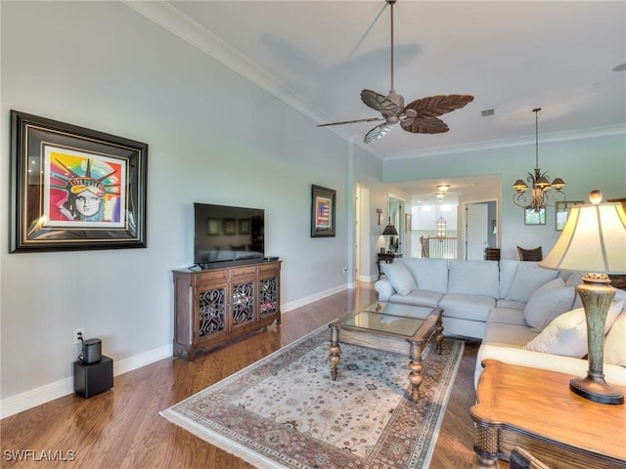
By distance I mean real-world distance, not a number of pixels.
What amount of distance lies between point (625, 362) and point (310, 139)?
15.6 feet

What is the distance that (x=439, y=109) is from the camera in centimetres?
277

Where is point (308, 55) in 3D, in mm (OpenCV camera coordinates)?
(-51, -2075, 3668)

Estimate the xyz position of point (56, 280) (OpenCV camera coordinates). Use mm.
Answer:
(-1924, 348, 2377)

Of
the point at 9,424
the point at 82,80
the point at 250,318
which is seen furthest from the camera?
the point at 250,318

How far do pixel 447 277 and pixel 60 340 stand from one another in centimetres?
419

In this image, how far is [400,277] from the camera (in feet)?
13.3

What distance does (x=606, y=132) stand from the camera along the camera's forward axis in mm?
6031

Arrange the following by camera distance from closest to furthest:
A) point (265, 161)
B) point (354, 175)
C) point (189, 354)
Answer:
point (189, 354), point (265, 161), point (354, 175)

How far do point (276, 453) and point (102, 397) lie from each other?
1.49 meters

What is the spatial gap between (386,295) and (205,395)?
2418 millimetres

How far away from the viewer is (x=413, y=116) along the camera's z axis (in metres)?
2.87

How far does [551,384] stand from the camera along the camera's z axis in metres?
1.39

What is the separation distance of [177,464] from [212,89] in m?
3.50

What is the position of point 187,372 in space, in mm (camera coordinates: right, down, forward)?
(-1122, 1235, 2832)

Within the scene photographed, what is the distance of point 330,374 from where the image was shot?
276 centimetres

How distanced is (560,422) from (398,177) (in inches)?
298

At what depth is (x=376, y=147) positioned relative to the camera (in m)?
7.52

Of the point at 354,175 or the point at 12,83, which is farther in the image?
the point at 354,175

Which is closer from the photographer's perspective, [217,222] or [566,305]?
[566,305]

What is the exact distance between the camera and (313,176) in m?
5.54

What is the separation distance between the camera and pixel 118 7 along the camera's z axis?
8.95 ft

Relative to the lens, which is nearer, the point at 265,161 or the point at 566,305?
the point at 566,305
